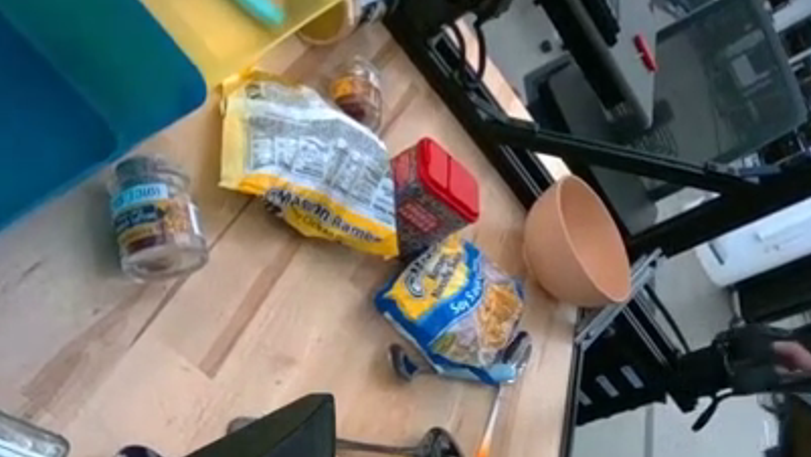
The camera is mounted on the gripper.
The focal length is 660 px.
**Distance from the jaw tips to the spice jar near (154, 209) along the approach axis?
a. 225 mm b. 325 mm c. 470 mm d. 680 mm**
a.

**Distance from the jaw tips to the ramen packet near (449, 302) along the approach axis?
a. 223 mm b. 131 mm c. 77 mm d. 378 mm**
d.

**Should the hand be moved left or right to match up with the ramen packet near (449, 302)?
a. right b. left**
b.

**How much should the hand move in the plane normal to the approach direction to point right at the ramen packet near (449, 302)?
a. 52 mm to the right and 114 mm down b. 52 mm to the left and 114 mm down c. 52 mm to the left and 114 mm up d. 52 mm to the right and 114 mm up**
b.

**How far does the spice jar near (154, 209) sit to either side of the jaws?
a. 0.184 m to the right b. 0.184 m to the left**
b.

